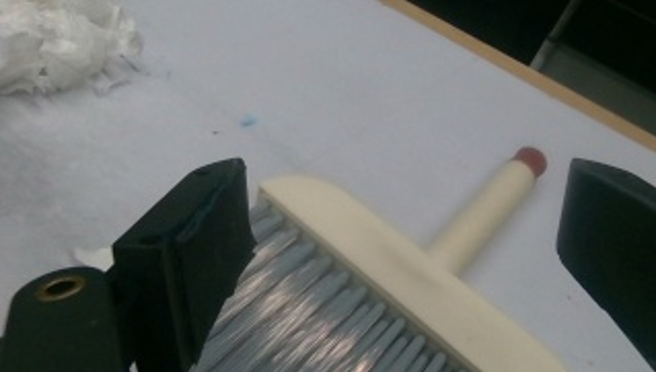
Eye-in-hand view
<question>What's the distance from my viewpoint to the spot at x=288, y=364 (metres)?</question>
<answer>0.165 m</answer>
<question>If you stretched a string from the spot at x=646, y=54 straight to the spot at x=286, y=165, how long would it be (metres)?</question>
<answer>1.528 m</answer>
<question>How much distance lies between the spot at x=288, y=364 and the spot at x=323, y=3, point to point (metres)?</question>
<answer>0.358 m</answer>
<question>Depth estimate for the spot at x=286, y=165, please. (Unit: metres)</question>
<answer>0.247 m</answer>
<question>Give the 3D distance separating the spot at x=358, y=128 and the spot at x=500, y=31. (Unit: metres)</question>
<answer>1.577 m</answer>
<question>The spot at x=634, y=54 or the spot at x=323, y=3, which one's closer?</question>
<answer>the spot at x=323, y=3</answer>
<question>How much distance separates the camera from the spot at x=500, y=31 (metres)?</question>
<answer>1.623 m</answer>
